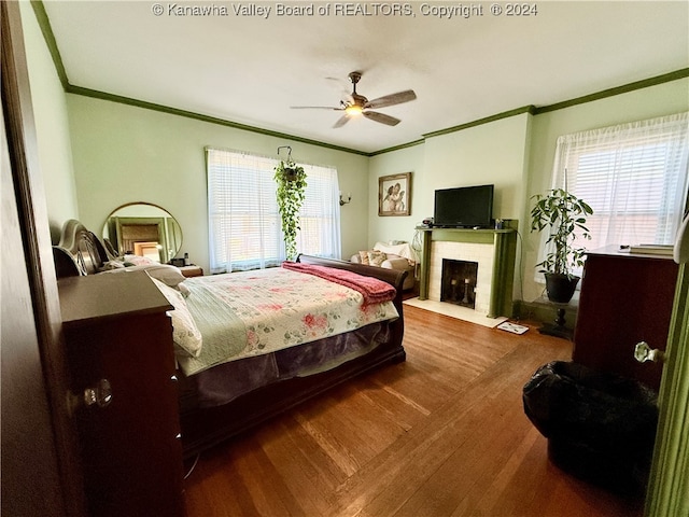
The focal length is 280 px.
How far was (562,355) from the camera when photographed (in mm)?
2582

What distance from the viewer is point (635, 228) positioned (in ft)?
9.13

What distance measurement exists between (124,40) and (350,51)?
67.6 inches

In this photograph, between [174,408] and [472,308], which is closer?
[174,408]

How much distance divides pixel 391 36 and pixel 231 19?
112cm

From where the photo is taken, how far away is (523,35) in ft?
6.57

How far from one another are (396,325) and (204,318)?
1.54 meters

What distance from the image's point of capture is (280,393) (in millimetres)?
1771

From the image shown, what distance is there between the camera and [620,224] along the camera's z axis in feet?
9.38

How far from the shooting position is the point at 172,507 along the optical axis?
102 cm

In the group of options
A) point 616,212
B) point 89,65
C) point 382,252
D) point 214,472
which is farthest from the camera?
point 382,252

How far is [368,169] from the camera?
557 centimetres

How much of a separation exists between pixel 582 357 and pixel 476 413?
2.35ft

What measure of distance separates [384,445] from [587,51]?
10.6 feet

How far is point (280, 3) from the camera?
5.82 feet

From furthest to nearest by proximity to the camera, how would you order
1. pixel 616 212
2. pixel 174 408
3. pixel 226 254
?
pixel 226 254 > pixel 616 212 > pixel 174 408

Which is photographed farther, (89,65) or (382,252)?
(382,252)

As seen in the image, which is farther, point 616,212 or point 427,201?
point 427,201

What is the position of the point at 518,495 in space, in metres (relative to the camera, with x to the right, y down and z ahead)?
(0.81, 1.11, 1.29)

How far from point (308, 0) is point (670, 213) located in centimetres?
360

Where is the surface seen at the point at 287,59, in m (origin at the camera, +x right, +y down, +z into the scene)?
(-0.47, -1.66, 2.31)

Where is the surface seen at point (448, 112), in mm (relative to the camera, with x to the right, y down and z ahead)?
(1280, -1797, 3402)

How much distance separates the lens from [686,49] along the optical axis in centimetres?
216
